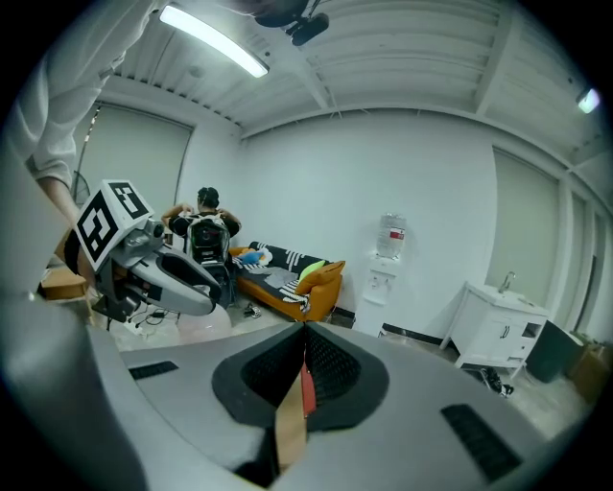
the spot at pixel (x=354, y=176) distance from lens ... 5.3 feet
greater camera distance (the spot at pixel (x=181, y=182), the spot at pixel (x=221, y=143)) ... the spot at pixel (x=221, y=143)
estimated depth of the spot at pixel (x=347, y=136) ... 5.3 feet
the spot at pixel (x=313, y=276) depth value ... 3.9 feet
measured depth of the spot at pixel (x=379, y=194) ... 4.9 feet
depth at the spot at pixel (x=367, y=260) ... 5.1 feet
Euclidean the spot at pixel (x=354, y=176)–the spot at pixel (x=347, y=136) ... 2.0 feet
